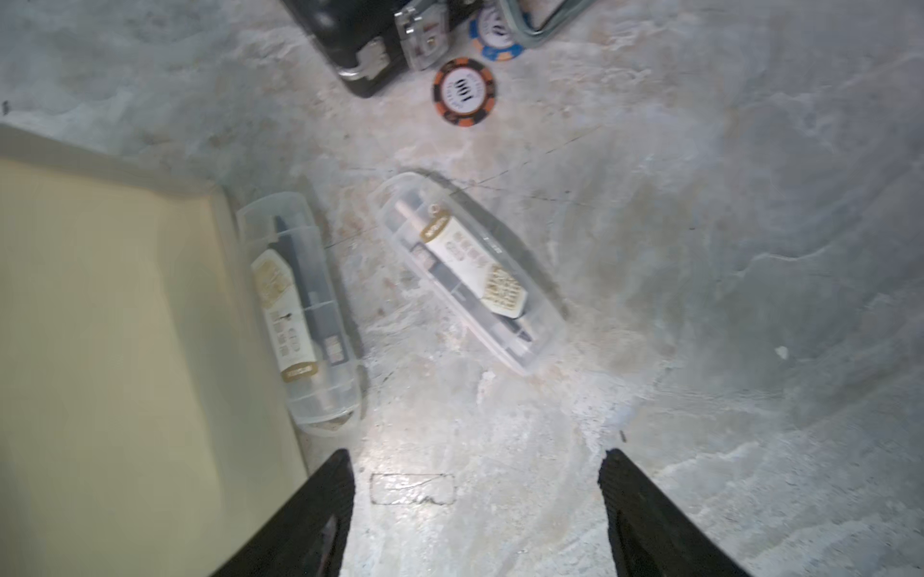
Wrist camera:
- Tell me if the white label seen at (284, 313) is up or down from the black briefcase in this photo.
- down
- If the robot picked up the poker chip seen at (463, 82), which horizontal direction would it need to carry it to reach the white label?
- left
- Seen in this image, does the gripper lie left or right of the black briefcase?
- right
- For moving the poker chip to the white label, state the direction in the image: up or down.
- down
